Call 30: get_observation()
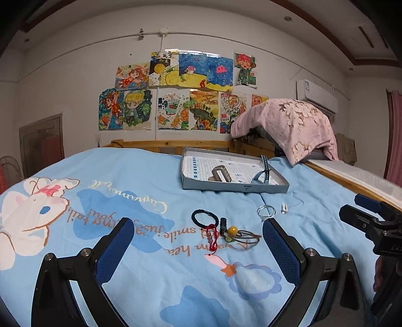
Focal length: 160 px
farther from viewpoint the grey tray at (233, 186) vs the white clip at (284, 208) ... grey tray
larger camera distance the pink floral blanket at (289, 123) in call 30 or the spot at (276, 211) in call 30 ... pink floral blanket at (289, 123) in call 30
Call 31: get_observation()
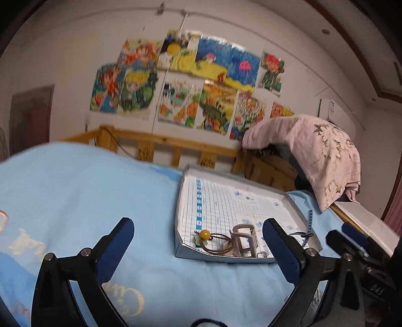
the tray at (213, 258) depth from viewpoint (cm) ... 20.5
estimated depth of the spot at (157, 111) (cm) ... 98.7
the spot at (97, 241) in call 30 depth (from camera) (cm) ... 17.5
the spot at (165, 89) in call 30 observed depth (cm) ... 114.7
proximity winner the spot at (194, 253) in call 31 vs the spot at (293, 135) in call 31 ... spot at (194, 253) in call 31
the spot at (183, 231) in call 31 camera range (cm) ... 25.6
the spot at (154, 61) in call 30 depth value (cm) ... 104.1
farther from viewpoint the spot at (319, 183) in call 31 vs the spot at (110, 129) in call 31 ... spot at (110, 129) in call 31
